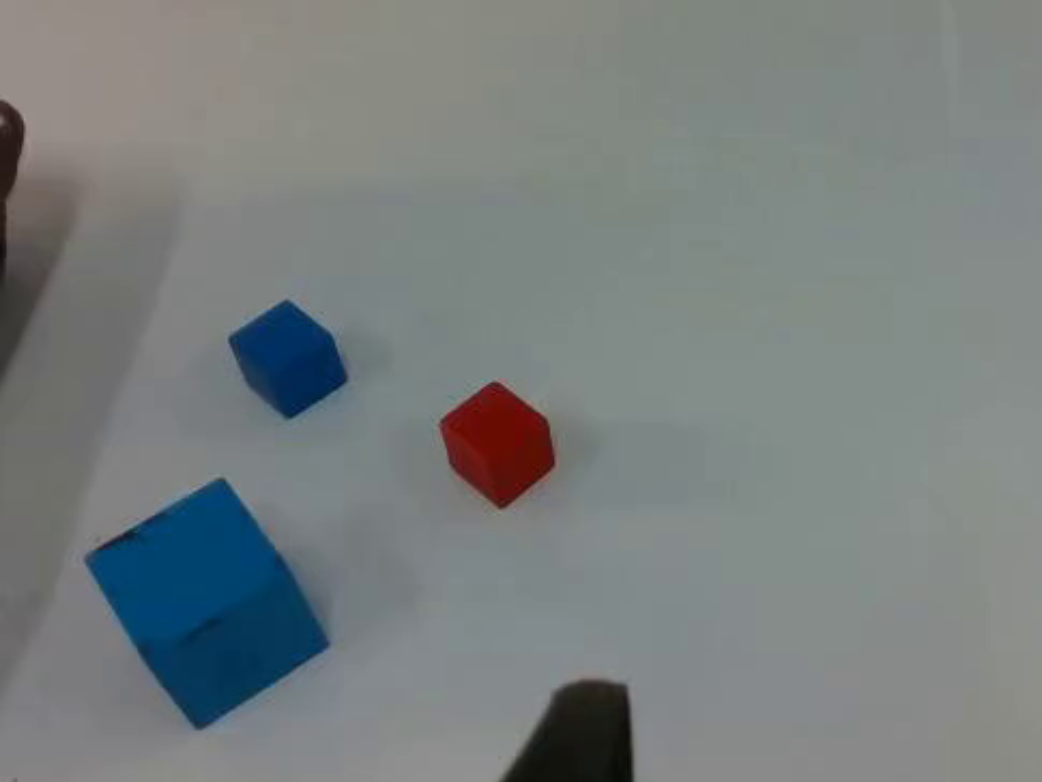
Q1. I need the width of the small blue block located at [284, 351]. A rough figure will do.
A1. 0.04 meters.

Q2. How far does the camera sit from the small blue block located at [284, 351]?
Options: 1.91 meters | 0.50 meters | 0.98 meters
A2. 0.50 meters

